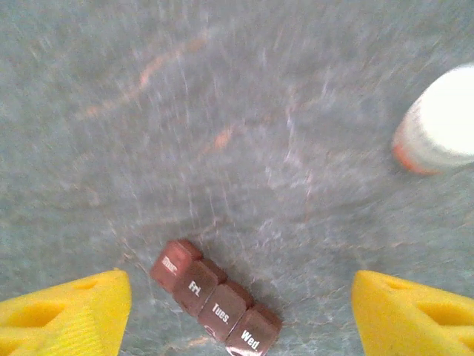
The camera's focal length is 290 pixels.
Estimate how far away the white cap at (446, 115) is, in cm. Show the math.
Real span ~ 3.5 cm
Edges: (446, 73), (446, 149)
Span in the image = 149 - 73 = 76 px
Depth = focal length * real span / span in the image = 290 * 3.5 / 76 = 13.4 cm
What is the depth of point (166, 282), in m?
0.24
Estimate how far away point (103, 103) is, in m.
0.32
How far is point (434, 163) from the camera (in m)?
0.16
